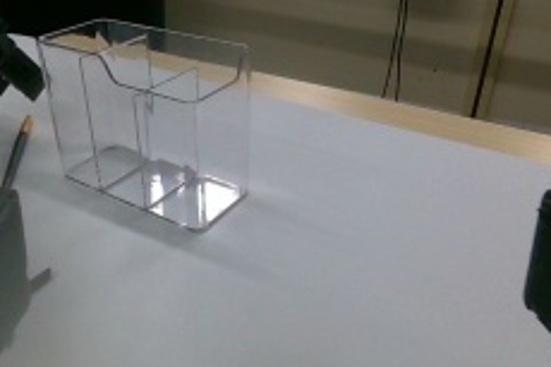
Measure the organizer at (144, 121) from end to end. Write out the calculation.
Real size: about 12.3 cm
Opposite edges: (143, 25), (143, 209)
Apparent size = 209 - 25 = 184 px
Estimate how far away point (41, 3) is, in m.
1.155
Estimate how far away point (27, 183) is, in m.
0.368
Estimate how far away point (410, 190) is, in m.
0.352
